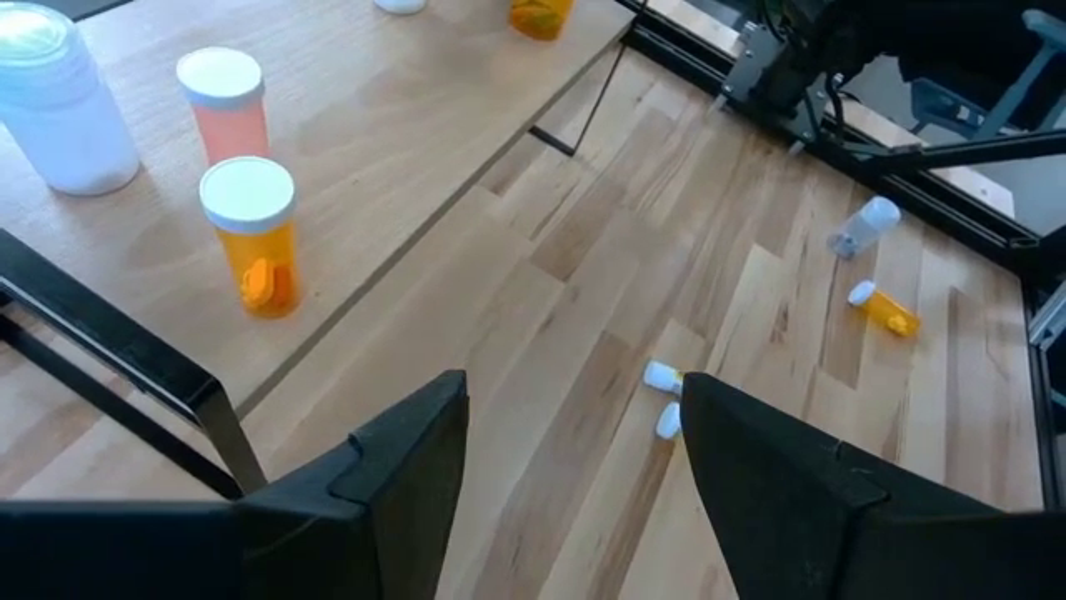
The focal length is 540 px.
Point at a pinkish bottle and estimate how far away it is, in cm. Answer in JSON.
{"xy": [220, 74], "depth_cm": 18.4}
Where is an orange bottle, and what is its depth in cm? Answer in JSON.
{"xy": [245, 185], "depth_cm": 16.2}
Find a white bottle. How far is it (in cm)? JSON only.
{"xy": [875, 219], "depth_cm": 53.0}
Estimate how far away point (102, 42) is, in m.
0.254
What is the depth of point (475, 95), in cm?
30.7
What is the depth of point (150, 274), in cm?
20.2
